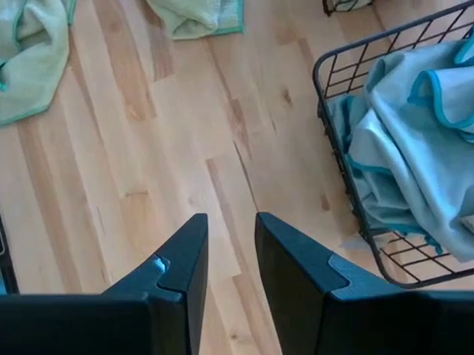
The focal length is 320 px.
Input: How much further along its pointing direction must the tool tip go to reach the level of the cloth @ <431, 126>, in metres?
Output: 0.194 m
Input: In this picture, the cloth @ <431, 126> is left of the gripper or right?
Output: right
